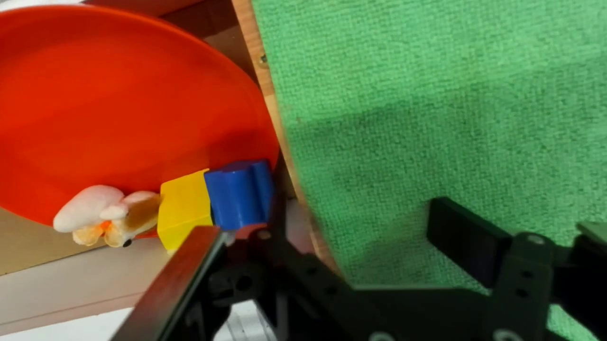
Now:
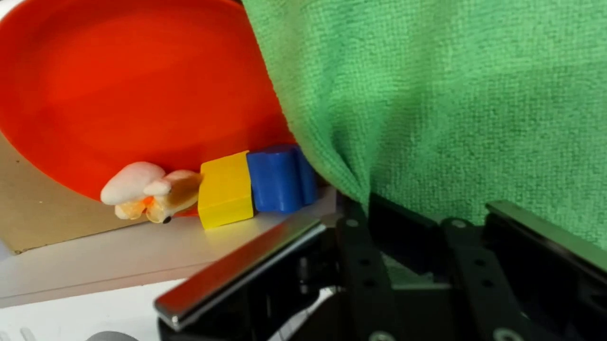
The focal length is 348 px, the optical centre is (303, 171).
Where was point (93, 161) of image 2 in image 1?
[47, 187]
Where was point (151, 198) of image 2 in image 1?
[109, 222]
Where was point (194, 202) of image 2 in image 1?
[154, 224]
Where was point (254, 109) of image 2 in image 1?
[211, 127]
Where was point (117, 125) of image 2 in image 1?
[69, 150]
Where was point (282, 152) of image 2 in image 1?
[238, 170]
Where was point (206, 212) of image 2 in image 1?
[165, 233]
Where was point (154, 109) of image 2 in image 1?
[107, 131]
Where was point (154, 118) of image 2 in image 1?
[108, 140]
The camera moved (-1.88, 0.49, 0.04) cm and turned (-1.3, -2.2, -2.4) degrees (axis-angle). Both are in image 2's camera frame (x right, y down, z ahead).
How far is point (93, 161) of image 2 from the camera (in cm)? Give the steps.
Same point in image 1: (47, 187)
Lens distortion: small
Corrected for the turn = (47, 187) rotated by (1.3, 2.2, 2.4) degrees = (67, 169)
Disparity in x = 67 - 93 = -26 px
Pixels from centre = 67 - 303 = -236 px
Depth = (focal length · move right - pixels from centre · move ahead) / disparity = (348 · (-1.88) - (-236) · 0.04) / (-26) = (-654.24 - (-9.44)) / (-26) = -644.8 / (-26) = 24.8 cm
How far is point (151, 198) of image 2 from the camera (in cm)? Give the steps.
Same point in image 1: (109, 222)
Lens distortion: small
Corrected for the turn = (109, 222) rotated by (1.3, 2.2, 2.4) degrees = (125, 205)
Disparity in x = 125 - 151 = -26 px
Pixels from centre = 125 - 303 = -178 px
Depth = (focal length · move right - pixels from centre · move ahead) / disparity = (348 · (-1.88) - (-178) · 0.04) / (-26) = (-654.24 - (-7.12)) / (-26) = -647.12 / (-26) = 24.9 cm
